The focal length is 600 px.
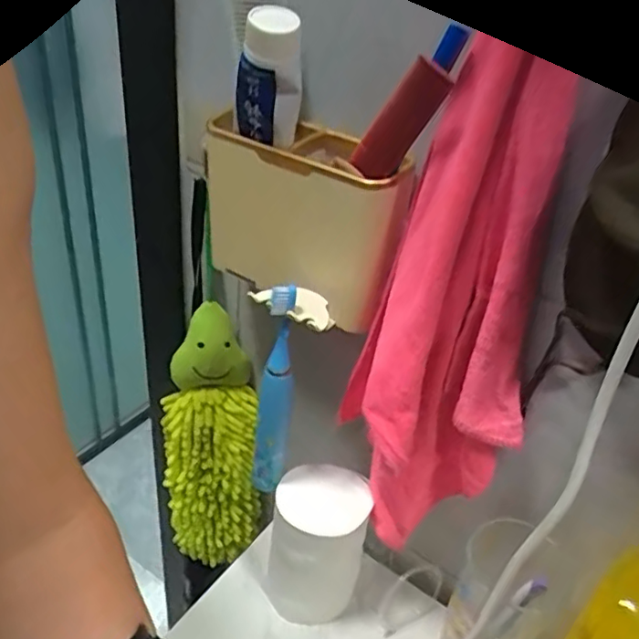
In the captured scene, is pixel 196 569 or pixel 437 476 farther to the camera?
pixel 196 569

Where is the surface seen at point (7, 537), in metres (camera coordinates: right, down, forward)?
(-0.163, 0.114, 0.317)

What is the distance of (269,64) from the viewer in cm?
34.6

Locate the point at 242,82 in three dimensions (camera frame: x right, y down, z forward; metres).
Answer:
(-0.048, -0.146, 0.373)

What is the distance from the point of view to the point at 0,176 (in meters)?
0.243

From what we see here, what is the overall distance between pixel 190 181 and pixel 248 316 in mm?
131

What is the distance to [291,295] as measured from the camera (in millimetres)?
392

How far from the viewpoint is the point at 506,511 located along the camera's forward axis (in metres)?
0.480

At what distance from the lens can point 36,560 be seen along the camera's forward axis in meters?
0.329

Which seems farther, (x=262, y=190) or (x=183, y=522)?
(x=183, y=522)

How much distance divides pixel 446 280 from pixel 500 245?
0.036 m

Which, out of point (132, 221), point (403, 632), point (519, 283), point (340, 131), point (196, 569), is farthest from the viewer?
point (196, 569)

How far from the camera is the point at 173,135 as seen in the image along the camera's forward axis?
0.505 metres

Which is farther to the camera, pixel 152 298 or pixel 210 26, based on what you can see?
pixel 152 298

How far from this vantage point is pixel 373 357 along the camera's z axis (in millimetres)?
397

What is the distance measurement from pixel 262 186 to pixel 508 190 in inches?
7.33

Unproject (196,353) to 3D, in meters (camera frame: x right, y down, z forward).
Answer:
(-0.115, 0.032, 0.565)

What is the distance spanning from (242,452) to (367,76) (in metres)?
0.393

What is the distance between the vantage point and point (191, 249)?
548mm

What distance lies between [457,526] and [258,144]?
1.181ft

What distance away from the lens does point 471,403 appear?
16.09 inches

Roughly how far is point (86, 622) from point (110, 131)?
0.399 meters

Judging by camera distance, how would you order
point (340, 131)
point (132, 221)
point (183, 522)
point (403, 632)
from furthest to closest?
point (183, 522) → point (132, 221) → point (403, 632) → point (340, 131)
